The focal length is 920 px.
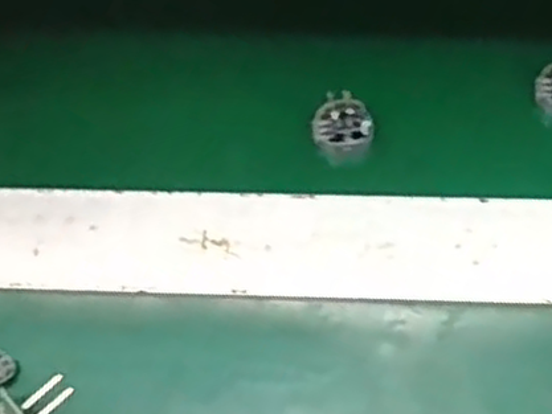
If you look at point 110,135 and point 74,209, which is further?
point 110,135

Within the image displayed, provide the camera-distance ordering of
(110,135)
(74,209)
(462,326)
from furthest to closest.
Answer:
1. (110,135)
2. (74,209)
3. (462,326)

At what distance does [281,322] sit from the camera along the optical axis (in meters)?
0.41

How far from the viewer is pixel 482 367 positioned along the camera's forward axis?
0.40 metres

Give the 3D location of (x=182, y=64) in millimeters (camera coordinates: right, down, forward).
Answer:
(-50, -76, 487)

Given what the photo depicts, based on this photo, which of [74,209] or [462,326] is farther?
[74,209]

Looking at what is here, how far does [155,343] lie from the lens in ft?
1.37

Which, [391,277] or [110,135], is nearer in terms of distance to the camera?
[391,277]

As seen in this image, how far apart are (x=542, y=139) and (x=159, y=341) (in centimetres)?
21.2

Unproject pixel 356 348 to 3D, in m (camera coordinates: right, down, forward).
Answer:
(0.036, 0.061, 0.405)

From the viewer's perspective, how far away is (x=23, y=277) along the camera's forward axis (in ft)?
1.43

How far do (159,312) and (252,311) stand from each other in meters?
0.04

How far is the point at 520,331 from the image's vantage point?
1.314ft

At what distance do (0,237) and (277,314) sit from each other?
0.14m

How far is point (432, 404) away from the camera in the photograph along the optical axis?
393mm

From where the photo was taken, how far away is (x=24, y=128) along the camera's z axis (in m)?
0.50

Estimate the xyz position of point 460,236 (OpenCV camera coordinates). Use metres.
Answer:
(0.084, 0.013, 0.418)

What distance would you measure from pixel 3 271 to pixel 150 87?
12.1 centimetres

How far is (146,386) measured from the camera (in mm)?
412

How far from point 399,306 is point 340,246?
1.50 inches

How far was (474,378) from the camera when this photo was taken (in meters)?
0.40

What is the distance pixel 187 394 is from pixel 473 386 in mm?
123

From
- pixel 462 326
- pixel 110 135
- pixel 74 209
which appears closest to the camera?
pixel 462 326
